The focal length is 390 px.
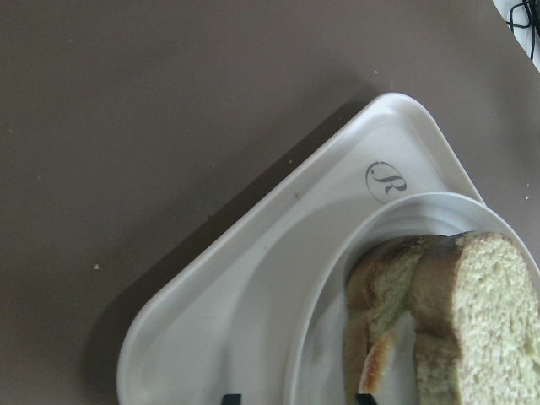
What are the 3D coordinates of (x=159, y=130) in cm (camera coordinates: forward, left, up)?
(16.9, 4.8, 3.2)

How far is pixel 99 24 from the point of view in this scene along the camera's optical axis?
16.3 centimetres

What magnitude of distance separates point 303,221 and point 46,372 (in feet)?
0.401

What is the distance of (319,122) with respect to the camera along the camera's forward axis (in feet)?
0.696

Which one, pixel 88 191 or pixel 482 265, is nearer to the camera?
pixel 88 191

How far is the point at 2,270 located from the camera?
0.134 metres

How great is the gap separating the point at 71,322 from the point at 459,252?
0.160 m

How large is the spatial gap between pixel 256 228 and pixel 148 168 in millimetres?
54

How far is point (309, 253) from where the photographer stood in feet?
0.638

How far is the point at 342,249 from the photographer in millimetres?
200

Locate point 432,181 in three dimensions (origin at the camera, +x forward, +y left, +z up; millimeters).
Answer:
(247, -102, 14)

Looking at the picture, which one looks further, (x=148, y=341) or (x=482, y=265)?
(x=482, y=265)

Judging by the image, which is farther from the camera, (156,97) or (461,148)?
(461,148)

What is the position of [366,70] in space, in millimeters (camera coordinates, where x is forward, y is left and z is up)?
(236, -58, 81)

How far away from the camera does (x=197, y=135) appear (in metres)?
0.177

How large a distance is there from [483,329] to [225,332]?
0.368 ft

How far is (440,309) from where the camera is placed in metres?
0.163

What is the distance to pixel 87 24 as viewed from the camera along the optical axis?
161 millimetres

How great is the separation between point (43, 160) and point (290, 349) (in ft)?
0.427

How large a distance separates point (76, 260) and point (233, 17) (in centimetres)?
13.6

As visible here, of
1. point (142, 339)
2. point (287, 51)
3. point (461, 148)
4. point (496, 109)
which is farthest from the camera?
point (496, 109)

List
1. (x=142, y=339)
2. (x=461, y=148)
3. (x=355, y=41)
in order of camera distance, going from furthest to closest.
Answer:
1. (x=461, y=148)
2. (x=355, y=41)
3. (x=142, y=339)

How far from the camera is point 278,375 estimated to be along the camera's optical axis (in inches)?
6.92
